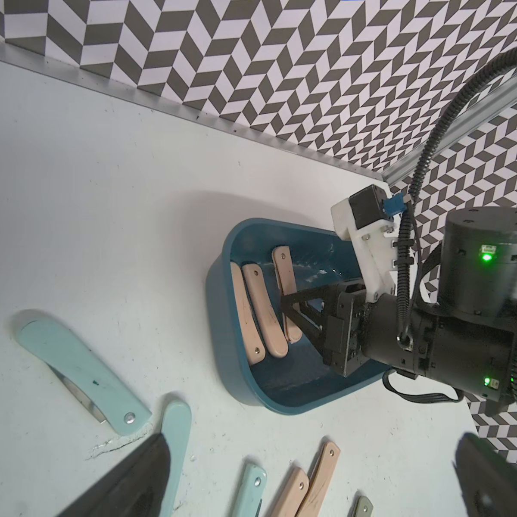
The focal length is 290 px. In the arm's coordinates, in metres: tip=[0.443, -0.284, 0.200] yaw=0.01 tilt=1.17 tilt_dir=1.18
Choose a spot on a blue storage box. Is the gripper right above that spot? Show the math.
Blue storage box: pixel (288, 384)
Spot straight below the gripper: (135, 452)
Gap right in the picture ~ 0.140 m
Gap up in the picture ~ 0.062 m
Picture right, in the arm's axes = (cos(yaw), sin(yaw)) = (cos(0.01), sin(0.01)) = (1.000, 0.010)
Picture up, in the arm's axes = (-sin(yaw), cos(yaw)) = (-0.010, 1.000)
Move = gap right * picture right + gap up * picture up = 0.140 * (1.000, 0.010) + 0.062 * (-0.010, 1.000) = (0.139, 0.063) m
Target = tip + move = (0.443, -0.284) + (0.139, 0.063) = (0.582, -0.221) m
Length of the move = sqrt(0.139**2 + 0.063**2) = 0.153 m
Lined up (within 0.02 m)? 0.153 >= 0.02, so no
